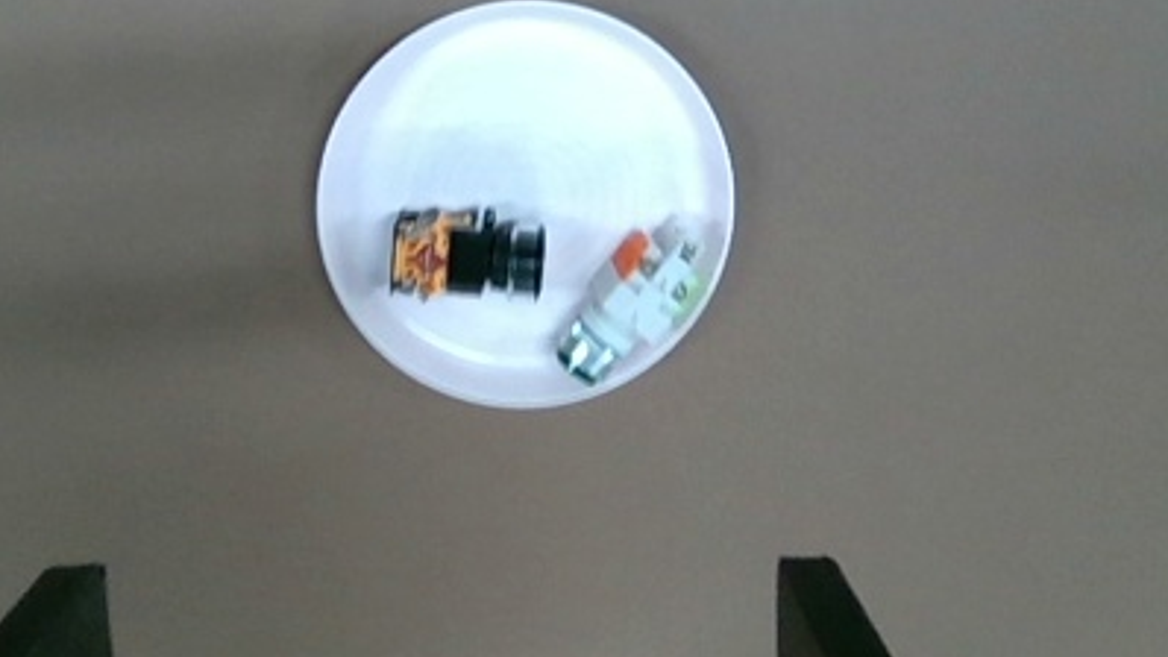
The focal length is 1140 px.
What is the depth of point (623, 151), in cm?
51.2
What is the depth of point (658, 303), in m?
0.49
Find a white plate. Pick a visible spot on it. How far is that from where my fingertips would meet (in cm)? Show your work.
Where the fingertips would meet: at (442, 582), depth ≈ 16.4 cm
White plate: at (541, 112), depth ≈ 50.7 cm
Ahead = object depth - fingertip depth = 50.7 - 16.4 = 34.3 cm
Right of the fingertips ≈ 2.2 cm
Down from the fingertips ≈ -8.5 cm
Distance = √(ahead² + right² + down²) = √(34.3² + 2.2² + (-8.5)²) = 35.4 cm
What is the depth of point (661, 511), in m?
0.55
